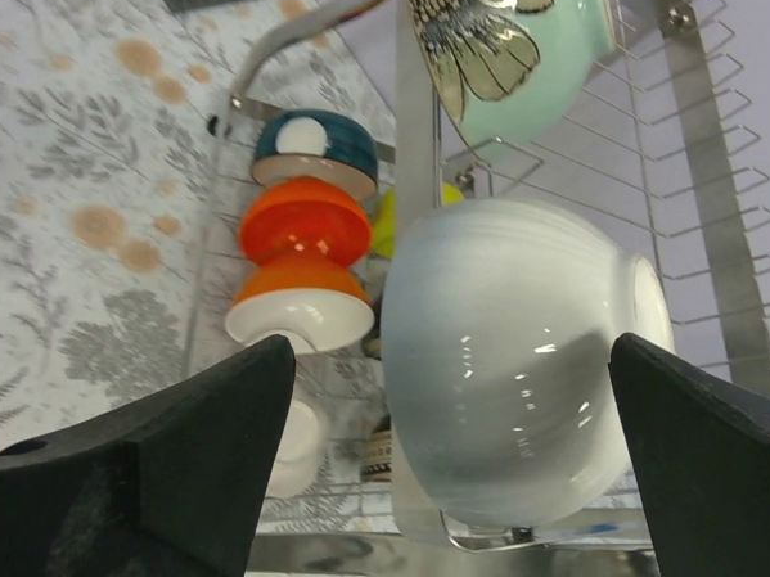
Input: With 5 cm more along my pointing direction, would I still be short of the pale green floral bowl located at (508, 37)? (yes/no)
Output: Yes.
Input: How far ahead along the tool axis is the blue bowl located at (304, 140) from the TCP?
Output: Approximately 29.8 cm.
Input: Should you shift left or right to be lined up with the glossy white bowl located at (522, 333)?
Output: Right.
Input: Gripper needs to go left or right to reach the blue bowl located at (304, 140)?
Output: Left.
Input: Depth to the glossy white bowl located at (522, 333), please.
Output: Approximately 15.3 cm.
